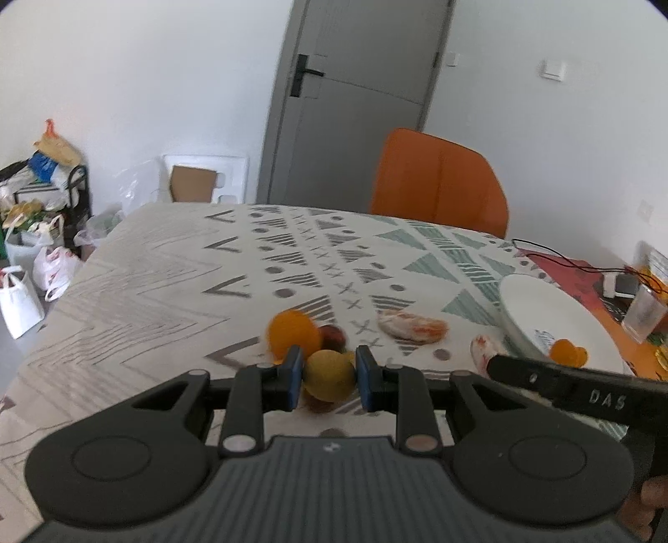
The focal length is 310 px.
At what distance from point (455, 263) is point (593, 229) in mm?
741

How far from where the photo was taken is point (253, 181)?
61.71 inches

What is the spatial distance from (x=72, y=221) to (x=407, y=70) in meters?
1.96

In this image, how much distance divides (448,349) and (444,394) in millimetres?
197

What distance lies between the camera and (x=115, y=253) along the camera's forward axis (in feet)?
0.93

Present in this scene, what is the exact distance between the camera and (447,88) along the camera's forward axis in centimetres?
139.4

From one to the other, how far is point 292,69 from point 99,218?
1215mm

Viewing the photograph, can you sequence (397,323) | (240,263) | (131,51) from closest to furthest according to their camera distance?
(397,323), (240,263), (131,51)

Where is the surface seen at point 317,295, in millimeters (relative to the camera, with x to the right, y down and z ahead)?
(-13, 15, 291)

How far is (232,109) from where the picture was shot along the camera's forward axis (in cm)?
133.5

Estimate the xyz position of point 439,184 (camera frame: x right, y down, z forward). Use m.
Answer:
(0.306, -0.270, 0.820)

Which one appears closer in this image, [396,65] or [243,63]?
[243,63]

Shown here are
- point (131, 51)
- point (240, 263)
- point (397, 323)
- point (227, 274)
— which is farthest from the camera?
point (131, 51)

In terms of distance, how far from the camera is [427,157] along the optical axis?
77.4 centimetres

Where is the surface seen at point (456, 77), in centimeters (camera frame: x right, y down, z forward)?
(66.5, -107.4, 130.6)

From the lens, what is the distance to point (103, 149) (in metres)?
1.21

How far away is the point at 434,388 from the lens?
0.09 meters

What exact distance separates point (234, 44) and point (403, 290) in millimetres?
1515

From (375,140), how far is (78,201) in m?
1.67

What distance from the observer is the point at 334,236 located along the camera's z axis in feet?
1.37

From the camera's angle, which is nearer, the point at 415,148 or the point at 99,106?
the point at 415,148

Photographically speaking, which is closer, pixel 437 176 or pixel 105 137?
pixel 437 176

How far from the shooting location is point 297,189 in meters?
1.65
